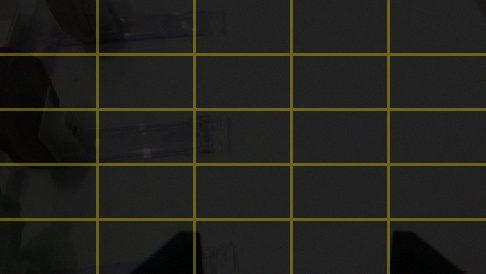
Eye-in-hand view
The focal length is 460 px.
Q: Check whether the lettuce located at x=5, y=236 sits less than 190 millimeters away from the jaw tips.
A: Nope.
